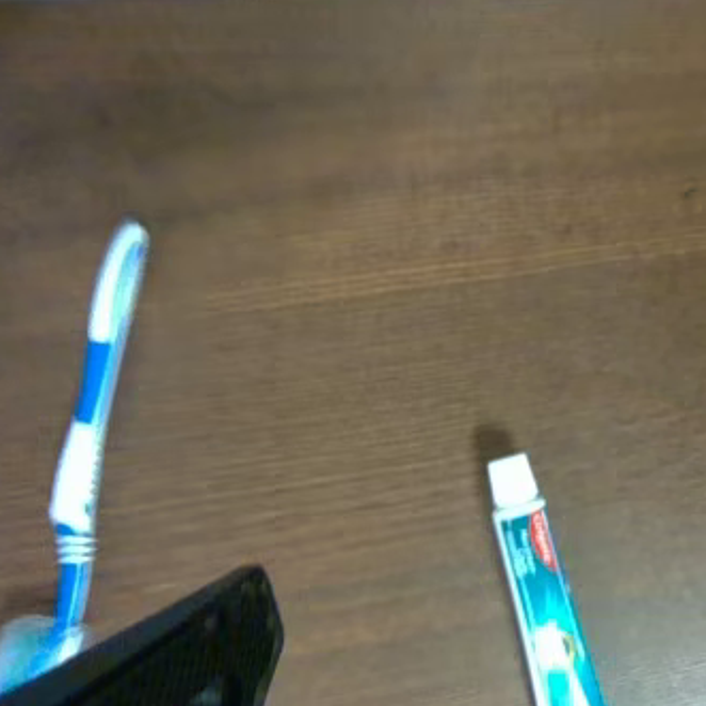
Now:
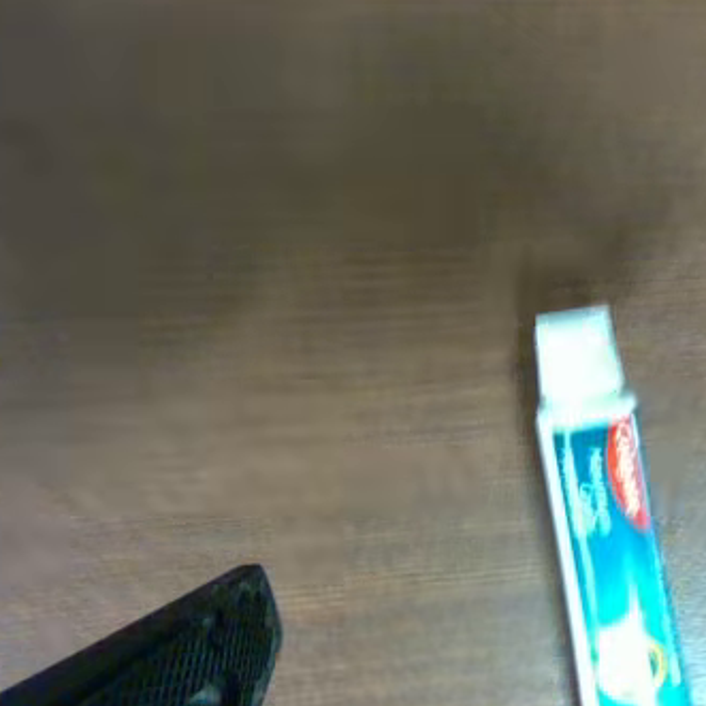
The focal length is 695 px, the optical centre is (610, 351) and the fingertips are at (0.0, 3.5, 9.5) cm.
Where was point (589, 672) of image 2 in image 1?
[533, 657]
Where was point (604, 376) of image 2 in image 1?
[528, 489]
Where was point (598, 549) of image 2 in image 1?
[531, 584]
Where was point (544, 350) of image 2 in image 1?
[494, 477]
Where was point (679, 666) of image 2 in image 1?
[584, 648]
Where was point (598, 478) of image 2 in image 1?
[527, 545]
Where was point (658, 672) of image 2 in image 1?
[570, 651]
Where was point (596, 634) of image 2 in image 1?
[533, 632]
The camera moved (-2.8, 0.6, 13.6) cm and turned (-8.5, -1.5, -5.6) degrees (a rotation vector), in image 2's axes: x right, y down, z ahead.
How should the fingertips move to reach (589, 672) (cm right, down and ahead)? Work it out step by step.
Same point in image 1: (533, 657)
Lens distortion: small
With the camera's turn undone = (533, 657) rotated by (8.5, 1.5, 5.6) degrees = (532, 533)
Shift in y = 533 - 672 = -139 px
Pixels from centre = 533 - 351 = 182 px
Depth = (focal length × move down - pixels from centre × move ahead) / shift = (695 × 0.6 - 182 × 13.6) / (-139) = (417 - 2475.2) / (-139) = -2058.2 / (-139) = 14.8 cm
Right of the camera = (x - centre x) × depth / focal length = (589 - 610) × 14.8 / 695 = -0.4 cm
Down from the camera = (y - centre y) × depth / focal length = (672 - 351) × 14.8 / 695 = 6.8 cm
Offset = (right, down, depth) - fingertips = (-0.4, 6.8, 14.8) - (0.0, 3.5, 9.5) = (-0.4, 3.3, 5.3) cm
Between the fingers? no
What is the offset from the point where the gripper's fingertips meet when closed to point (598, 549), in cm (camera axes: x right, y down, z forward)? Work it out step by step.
Same point in image 1: (531, 584)
Lens distortion: small
With the camera's turn undone = (531, 584) rotated by (8.5, 1.5, 5.6) degrees = (535, 466)
Shift in y = 466 - 549 = -83 px
Pixels from centre = 466 - 351 = 115 px
Depth = (focal length × move down - pixels from centre × move ahead) / shift = (695 × 0.6 - 115 × 13.6) / (-83) = (417 - 1564) / (-83) = -1147 / (-83) = 13.8 cm
Right of the camera = (x - centre x) × depth / focal length = (598 - 610) × 13.8 / 695 = -0.2 cm
Down from the camera = (y - centre y) × depth / focal length = (549 - 351) × 13.8 / 695 = 3.9 cm
Offset = (right, down, depth) - fingertips = (-0.2, 3.9, 13.8) - (0.0, 3.5, 9.5) = (-0.2, 0.4, 4.3) cm
Between the fingers? no
